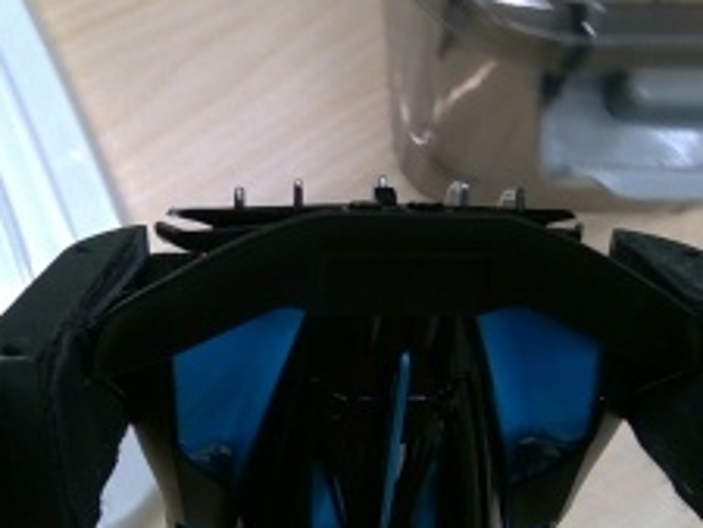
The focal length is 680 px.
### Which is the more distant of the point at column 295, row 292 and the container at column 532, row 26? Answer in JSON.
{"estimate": "container at column 532, row 26"}

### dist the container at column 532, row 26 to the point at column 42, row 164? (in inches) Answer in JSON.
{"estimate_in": 7.3}

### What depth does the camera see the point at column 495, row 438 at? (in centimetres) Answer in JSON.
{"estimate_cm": 8.6}

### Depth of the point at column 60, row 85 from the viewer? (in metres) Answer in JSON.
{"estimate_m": 0.246}

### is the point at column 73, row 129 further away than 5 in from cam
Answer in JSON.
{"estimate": true}

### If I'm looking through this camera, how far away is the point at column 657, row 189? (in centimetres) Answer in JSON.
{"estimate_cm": 14.3}

